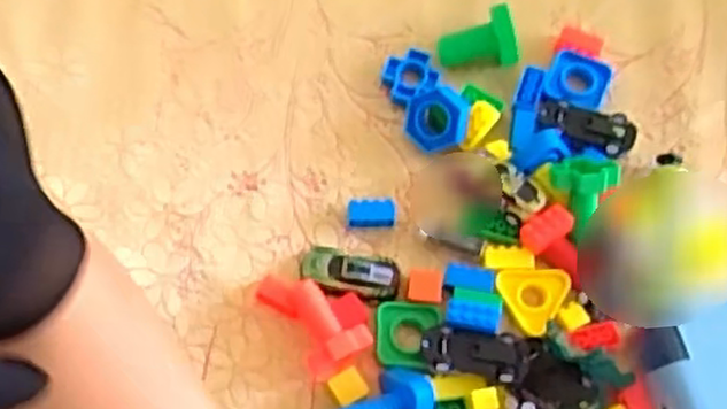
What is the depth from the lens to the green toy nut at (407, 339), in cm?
55.8
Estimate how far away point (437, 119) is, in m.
0.593
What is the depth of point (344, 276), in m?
0.562
